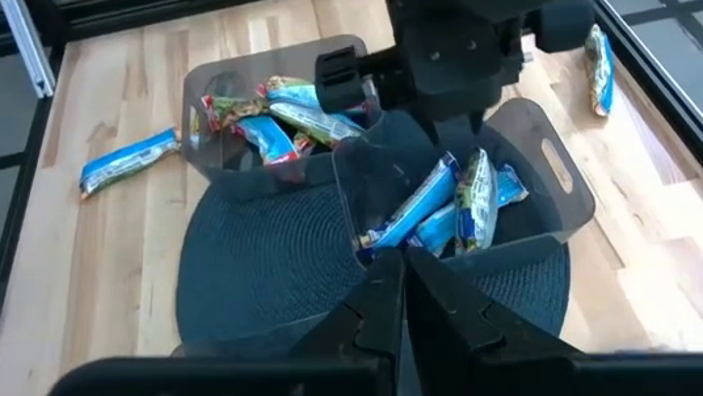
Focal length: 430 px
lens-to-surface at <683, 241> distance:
38.3 cm
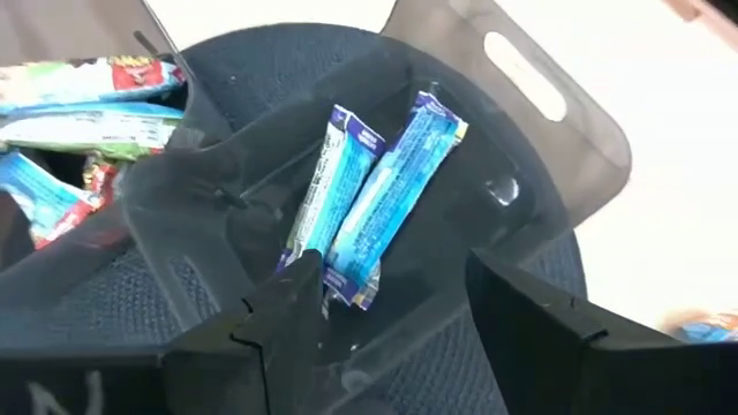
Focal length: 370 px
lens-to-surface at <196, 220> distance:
21.3 cm
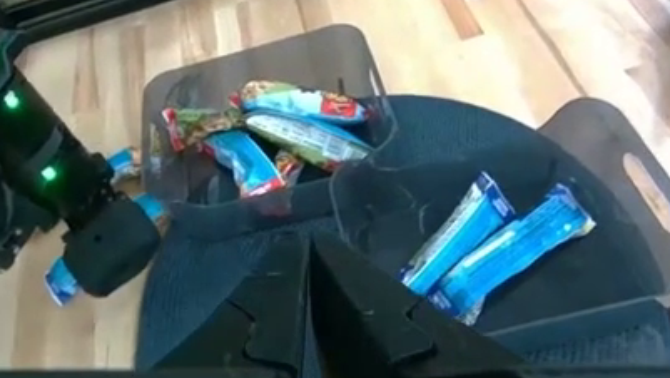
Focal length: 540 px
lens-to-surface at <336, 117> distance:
46.4 cm
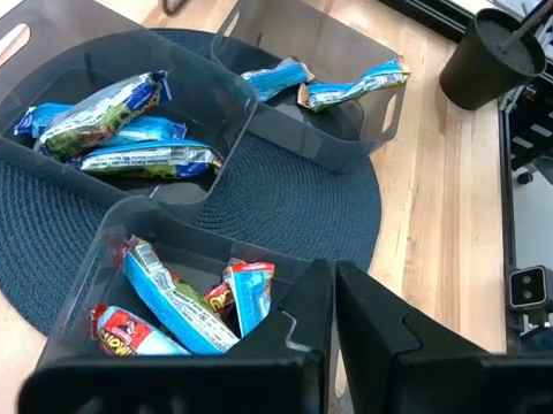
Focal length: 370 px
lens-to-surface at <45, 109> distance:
33.5 cm
